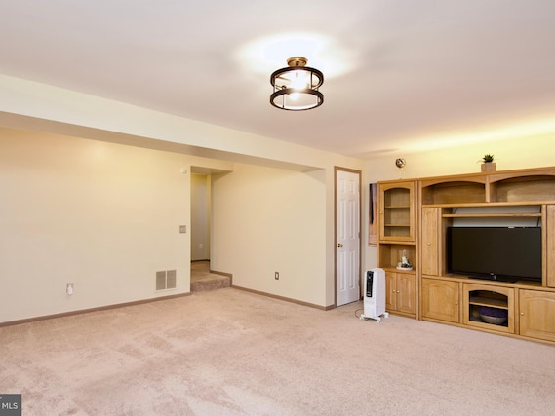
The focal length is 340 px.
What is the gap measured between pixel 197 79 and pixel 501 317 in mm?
4269

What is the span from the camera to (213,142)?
3717mm

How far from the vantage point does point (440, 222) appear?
15.2 ft

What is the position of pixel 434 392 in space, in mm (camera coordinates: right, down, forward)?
(1238, 1457, 2750)

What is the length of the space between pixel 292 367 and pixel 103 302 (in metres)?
3.16

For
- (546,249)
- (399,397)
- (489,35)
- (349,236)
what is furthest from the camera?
(349,236)

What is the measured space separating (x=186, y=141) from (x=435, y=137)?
10.1 ft

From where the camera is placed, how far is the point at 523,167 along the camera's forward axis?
439 centimetres

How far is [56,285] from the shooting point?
4.44 m

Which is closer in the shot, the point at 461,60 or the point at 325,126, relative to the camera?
the point at 461,60

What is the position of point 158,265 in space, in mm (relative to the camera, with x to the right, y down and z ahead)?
(-1927, 930, 5473)

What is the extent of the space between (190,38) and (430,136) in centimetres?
341

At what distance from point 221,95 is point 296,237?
3140 mm

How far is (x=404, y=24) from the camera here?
1875mm

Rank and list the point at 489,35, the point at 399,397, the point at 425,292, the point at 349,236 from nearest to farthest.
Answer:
the point at 489,35 → the point at 399,397 → the point at 425,292 → the point at 349,236

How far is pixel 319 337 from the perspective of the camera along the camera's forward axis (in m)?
3.94

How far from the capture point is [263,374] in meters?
2.98

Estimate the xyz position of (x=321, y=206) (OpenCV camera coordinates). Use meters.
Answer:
(0.66, -0.03, 5.21)

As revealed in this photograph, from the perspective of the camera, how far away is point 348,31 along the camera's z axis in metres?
1.93

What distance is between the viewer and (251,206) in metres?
6.30

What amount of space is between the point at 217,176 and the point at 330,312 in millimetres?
3609

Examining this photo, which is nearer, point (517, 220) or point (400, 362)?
point (400, 362)

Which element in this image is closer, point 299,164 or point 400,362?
point 400,362
